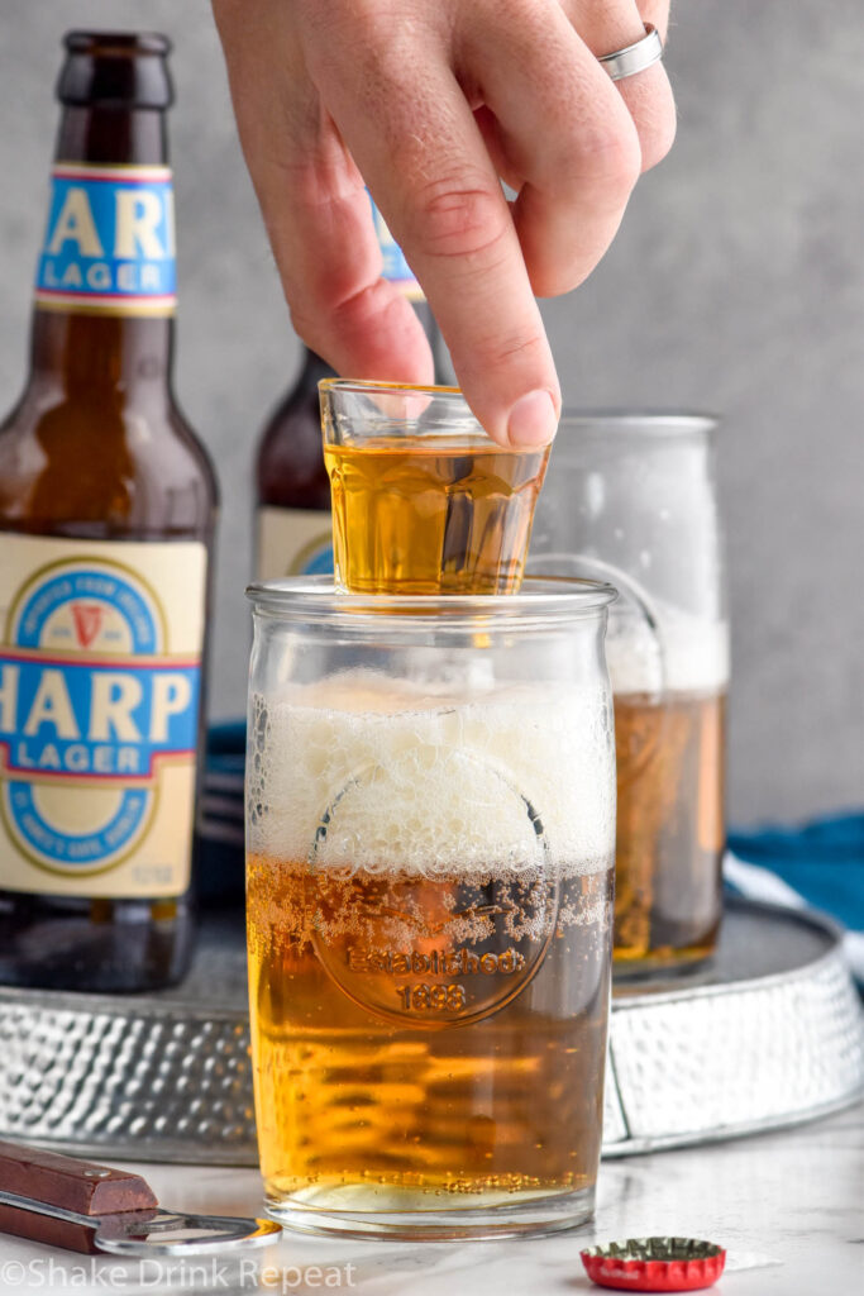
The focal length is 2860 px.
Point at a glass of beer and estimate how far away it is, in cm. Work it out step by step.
Location: (428, 905)
Edge pixels: (428, 599), (428, 1237)
Size in pixels = 1237 - 599 = 638 px
Actual size ≈ 14.0 cm
Depth = focal length × actual size / size in pixels = 2860 × 14.0 / 638 = 62.8 cm
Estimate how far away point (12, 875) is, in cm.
77.3
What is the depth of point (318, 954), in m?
0.626
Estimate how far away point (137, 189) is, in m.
0.803
